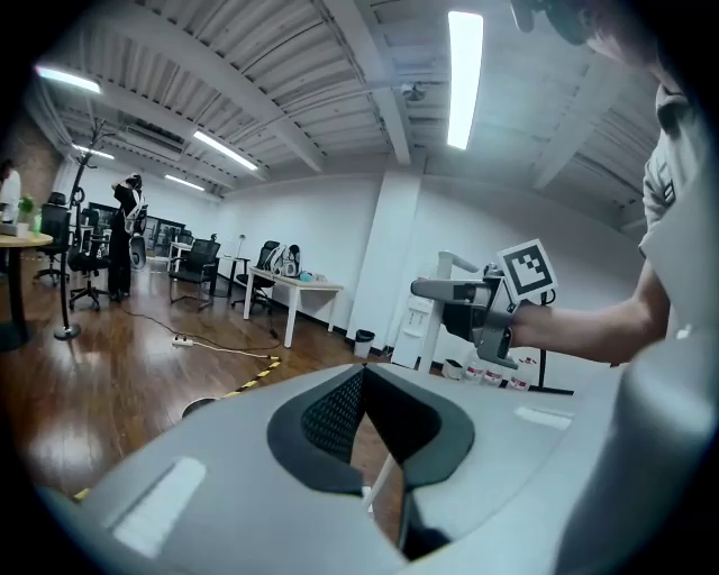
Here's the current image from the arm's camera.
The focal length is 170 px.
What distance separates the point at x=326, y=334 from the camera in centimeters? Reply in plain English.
As far as I can tell, the point at x=326, y=334 is 246 centimetres from the camera.
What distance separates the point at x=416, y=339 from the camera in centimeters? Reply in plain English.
As far as I can tell, the point at x=416, y=339 is 193 centimetres from the camera.
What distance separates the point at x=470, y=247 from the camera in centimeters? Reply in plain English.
As far as I can tell, the point at x=470, y=247 is 196 centimetres from the camera.
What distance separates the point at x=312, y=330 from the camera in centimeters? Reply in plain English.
As far as I can tell, the point at x=312, y=330 is 247 centimetres from the camera.
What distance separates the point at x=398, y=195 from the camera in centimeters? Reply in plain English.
As far as I can tell, the point at x=398, y=195 is 215 centimetres from the camera.
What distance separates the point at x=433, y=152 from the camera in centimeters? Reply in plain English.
As far as I can tell, the point at x=433, y=152 is 206 centimetres from the camera.
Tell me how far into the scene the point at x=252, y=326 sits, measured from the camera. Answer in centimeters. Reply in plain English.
The estimated depth of the point at x=252, y=326 from the camera is 200 centimetres.
